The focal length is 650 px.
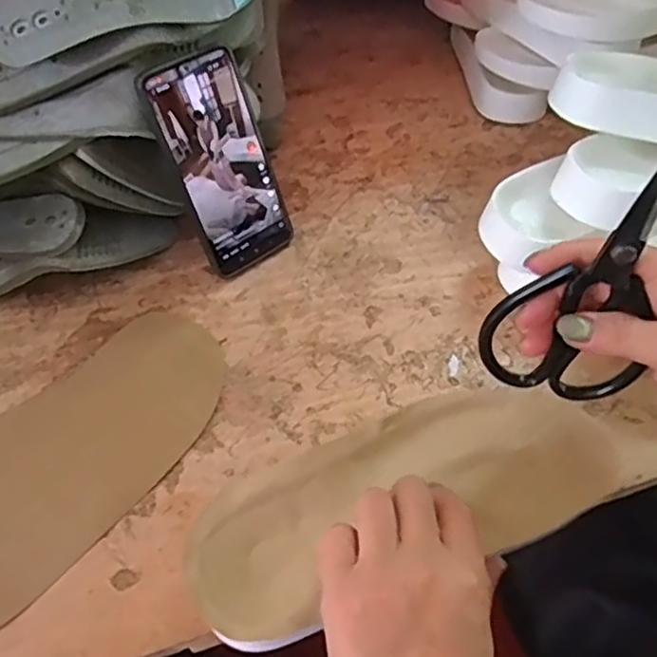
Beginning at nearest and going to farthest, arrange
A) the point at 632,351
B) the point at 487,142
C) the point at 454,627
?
the point at 454,627, the point at 632,351, the point at 487,142

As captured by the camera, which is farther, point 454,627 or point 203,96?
point 203,96

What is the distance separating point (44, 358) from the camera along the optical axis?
48.3 cm

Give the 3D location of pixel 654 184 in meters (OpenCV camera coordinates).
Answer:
(0.141, -0.062, 0.281)

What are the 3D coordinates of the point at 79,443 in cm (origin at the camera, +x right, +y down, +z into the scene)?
(-17.0, 7.9, 44.2)

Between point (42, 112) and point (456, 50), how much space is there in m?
0.47

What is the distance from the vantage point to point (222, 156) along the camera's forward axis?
19.40 inches

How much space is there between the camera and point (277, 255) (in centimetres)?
54.6

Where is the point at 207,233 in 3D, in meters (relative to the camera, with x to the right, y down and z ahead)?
(-0.094, -0.074, 0.503)

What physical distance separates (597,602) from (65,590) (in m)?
0.41

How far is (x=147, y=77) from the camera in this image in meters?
0.44

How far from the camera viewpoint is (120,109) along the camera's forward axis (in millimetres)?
464

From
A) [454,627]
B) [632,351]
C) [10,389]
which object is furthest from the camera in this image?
[10,389]

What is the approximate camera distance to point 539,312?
1.114ft

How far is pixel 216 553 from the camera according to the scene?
0.35m

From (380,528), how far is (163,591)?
0.14 m

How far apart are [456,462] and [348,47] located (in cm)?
55.4

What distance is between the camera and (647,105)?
461mm

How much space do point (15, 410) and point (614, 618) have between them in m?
0.48

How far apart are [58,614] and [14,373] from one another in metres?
0.19

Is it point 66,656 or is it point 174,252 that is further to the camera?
point 174,252

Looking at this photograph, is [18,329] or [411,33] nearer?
[18,329]

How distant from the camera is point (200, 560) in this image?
346 mm
